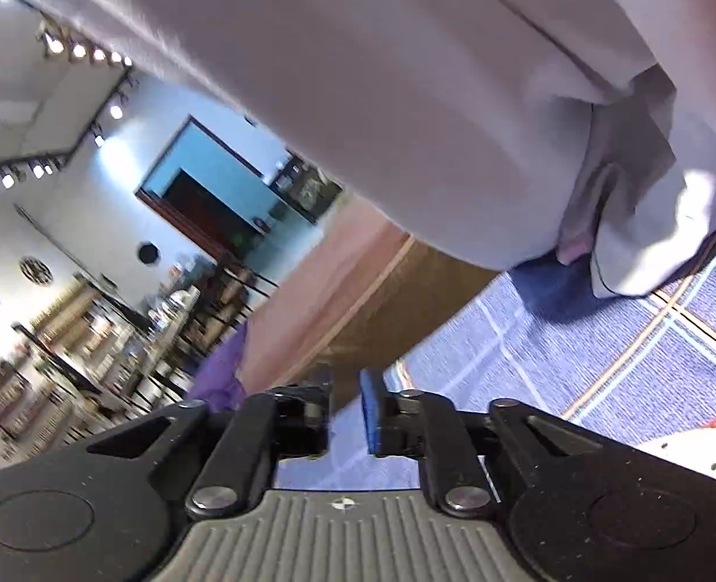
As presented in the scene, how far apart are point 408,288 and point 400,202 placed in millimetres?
733

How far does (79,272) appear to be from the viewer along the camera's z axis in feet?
16.112

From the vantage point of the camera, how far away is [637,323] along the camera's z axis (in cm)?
34.4

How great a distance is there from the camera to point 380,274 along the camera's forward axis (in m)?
1.028

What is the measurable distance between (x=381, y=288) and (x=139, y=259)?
16.312 ft

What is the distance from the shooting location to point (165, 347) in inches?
125.97

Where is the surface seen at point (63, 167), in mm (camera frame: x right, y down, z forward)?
(-3843, -1562, 4491)

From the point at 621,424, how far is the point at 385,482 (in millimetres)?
295

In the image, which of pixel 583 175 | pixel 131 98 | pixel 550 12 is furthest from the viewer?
pixel 131 98

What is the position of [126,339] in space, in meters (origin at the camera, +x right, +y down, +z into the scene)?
(-2.785, 0.619, 4.657)

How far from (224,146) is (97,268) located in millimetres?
2370

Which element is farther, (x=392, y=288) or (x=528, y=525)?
(x=392, y=288)

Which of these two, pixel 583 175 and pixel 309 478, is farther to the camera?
pixel 309 478

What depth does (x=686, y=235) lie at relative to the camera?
29.0cm

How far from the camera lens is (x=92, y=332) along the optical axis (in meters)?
4.316

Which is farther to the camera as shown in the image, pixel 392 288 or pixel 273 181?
pixel 273 181

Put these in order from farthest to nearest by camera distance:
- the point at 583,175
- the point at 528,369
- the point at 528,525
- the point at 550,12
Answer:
the point at 528,369
the point at 583,175
the point at 550,12
the point at 528,525

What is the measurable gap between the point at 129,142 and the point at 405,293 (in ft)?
16.392

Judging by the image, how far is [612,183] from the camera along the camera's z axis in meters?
0.368

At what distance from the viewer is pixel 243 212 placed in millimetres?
5195

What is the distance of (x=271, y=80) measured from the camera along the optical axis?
0.194 meters

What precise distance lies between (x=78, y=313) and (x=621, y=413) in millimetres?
5400

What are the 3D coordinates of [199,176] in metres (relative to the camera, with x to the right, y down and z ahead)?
(-1.955, -1.398, 4.950)
